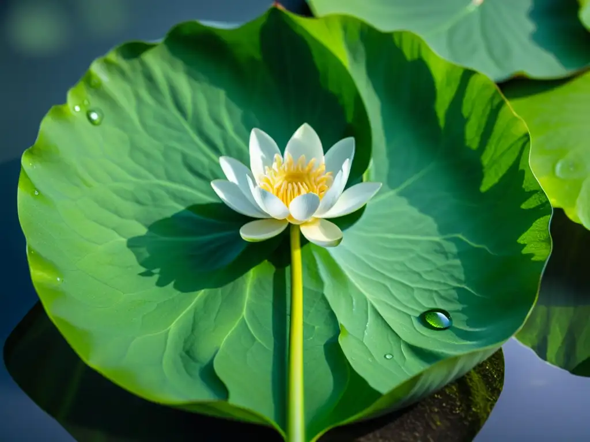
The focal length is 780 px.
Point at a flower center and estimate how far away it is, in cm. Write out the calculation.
Pixel: (295, 178)
Edge pixels: (260, 178), (332, 178)
Size in pixels = 332 - 260 = 72 px
Actual size: about 4.0 cm
Depth = focal length * actual size / size in pixels = 780 * 4.0 / 72 = 43.3 cm
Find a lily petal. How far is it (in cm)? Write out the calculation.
Pixel: (352, 199)
Edge pixels: (322, 217), (379, 182)
Size in pixels = sqrt((379 - 322)^2 + (217 - 182)^2) = 67 px
Actual size: about 3.6 cm
Depth = focal length * actual size / size in pixels = 780 * 3.6 / 67 = 41.9 cm
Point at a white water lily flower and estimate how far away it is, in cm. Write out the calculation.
Pixel: (292, 187)
Edge pixels: (211, 186), (378, 188)
Size in pixels = sqrt((378 - 211)^2 + (188 - 186)^2) = 167 px
Actual size: about 9.0 cm
Depth = focal length * actual size / size in pixels = 780 * 9.0 / 167 = 42.0 cm
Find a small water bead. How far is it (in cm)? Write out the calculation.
Pixel: (437, 319)
Edge pixels: (419, 317), (452, 321)
Size in pixels = sqrt((452 - 419)^2 + (321 - 317)^2) = 33 px
Actual size: about 1.7 cm
Depth = focal length * actual size / size in pixels = 780 * 1.7 / 33 = 40.2 cm
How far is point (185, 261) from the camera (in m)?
0.421
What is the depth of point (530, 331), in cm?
45.6
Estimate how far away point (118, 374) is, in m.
0.364
